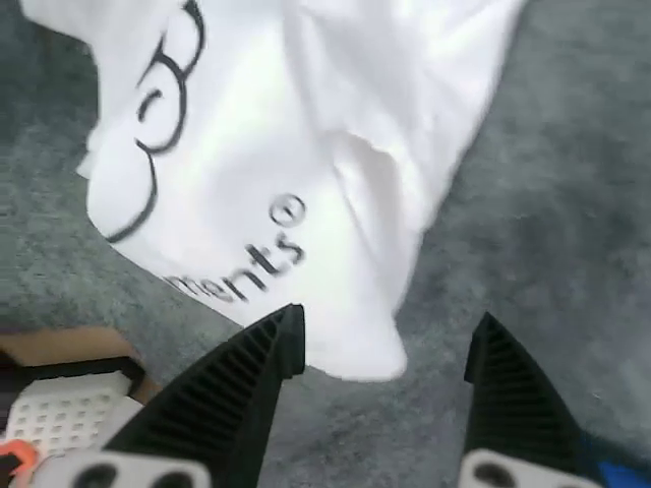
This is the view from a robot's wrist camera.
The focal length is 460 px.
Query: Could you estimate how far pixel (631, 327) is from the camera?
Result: 25.7 cm.
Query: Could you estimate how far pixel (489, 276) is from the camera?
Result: 24.2 cm.
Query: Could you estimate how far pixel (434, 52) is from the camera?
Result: 20.0 cm.
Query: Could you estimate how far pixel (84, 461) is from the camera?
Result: 7.2 cm.
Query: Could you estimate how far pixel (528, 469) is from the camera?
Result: 7.3 cm.
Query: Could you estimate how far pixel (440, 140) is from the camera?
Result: 21.0 cm.
